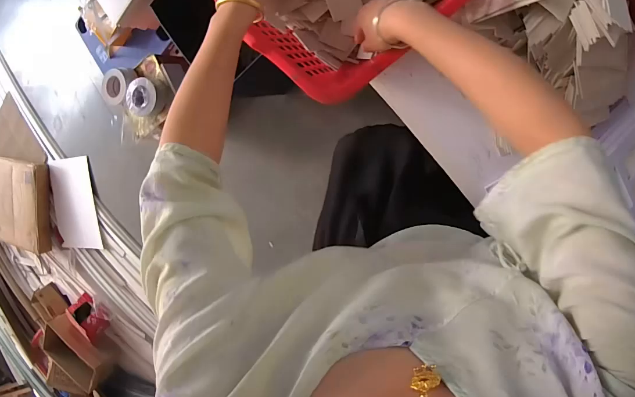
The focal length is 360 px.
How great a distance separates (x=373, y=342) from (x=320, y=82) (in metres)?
0.333

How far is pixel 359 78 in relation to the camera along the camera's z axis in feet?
1.454

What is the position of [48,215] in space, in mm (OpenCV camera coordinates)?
(-1672, 179, 1766)

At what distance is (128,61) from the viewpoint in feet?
4.326

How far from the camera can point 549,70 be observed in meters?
0.458

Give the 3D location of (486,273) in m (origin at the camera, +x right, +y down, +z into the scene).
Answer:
(0.155, 0.074, 0.301)

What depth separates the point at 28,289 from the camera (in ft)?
6.408

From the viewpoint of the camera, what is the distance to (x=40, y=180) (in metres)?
1.677

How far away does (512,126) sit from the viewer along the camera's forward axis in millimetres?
278

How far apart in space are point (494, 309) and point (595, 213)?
111mm

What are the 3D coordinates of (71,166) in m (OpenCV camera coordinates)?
(-1.436, -0.128, 1.719)

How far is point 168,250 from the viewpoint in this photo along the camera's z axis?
0.975 ft

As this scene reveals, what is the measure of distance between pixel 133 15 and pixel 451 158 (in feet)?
3.927

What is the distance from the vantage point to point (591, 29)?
0.321 m

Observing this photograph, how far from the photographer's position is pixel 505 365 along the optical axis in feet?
0.689

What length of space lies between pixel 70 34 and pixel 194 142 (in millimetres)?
1894
